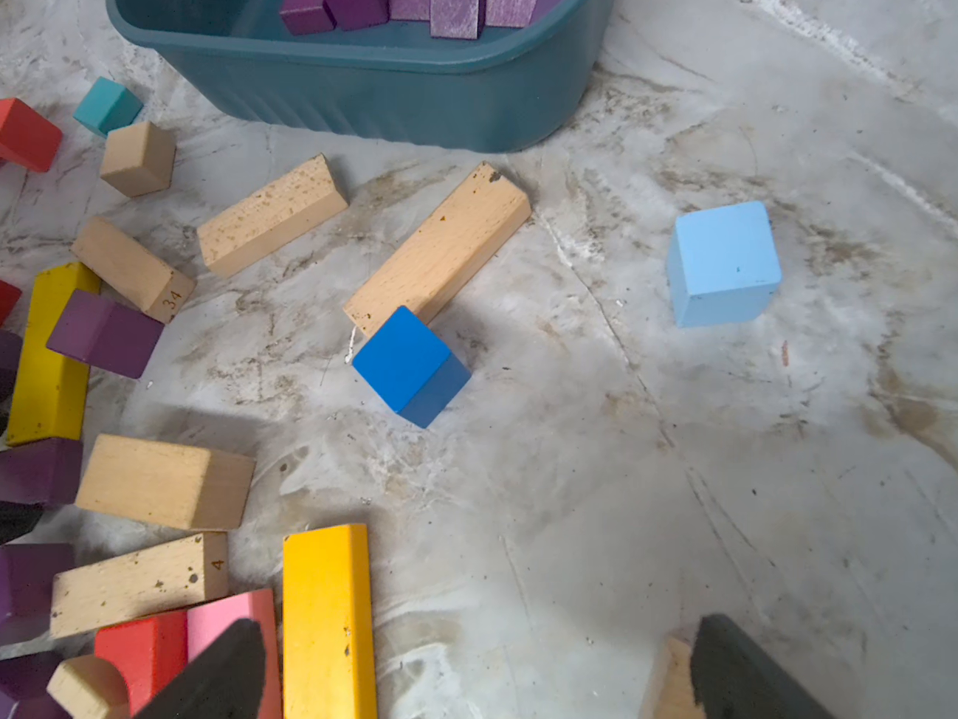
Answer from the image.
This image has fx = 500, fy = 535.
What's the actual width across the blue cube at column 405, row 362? ~3.8 cm.
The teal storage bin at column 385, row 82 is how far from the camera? ~20.2 cm.
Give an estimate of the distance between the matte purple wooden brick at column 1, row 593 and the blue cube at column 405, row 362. ~18.8 cm.
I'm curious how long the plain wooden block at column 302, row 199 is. ~7.4 cm.
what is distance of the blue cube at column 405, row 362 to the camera ~18.5 cm.
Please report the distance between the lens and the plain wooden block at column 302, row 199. ~24.1 cm.
